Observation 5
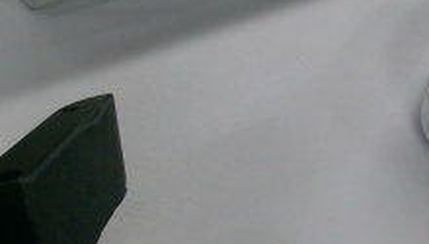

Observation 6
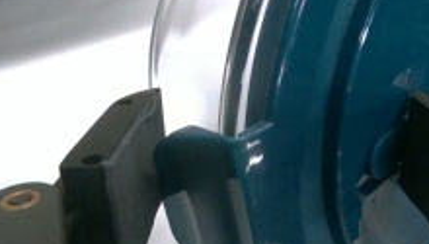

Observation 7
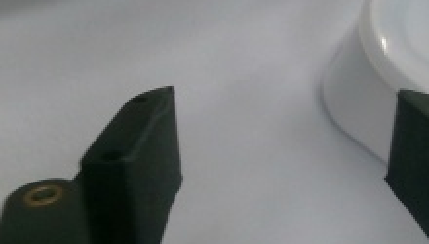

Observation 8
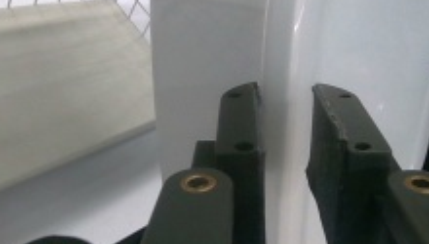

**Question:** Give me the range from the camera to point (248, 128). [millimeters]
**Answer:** 88

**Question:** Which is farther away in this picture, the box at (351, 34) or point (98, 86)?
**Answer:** point (98, 86)

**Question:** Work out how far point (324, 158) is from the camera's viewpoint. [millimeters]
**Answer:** 91

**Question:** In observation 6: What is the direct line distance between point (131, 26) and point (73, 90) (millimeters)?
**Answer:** 64

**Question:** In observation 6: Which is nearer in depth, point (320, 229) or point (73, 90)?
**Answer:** point (320, 229)

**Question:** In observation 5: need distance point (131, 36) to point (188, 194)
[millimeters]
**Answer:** 91

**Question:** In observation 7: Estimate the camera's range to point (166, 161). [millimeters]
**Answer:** 101

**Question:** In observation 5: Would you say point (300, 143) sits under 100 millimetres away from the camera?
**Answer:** no

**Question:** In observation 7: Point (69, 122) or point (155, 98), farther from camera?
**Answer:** point (69, 122)

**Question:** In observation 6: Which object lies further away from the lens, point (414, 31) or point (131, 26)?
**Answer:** point (131, 26)

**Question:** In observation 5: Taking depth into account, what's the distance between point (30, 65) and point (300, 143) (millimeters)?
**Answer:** 136

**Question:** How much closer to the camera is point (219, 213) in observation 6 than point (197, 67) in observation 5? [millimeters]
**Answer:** 139

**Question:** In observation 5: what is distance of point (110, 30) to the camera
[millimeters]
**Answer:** 228

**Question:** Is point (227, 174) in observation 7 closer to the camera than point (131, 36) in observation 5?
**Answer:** yes

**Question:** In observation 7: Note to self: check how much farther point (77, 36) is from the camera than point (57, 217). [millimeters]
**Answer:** 131

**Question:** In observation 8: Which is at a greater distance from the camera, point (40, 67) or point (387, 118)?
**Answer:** point (40, 67)

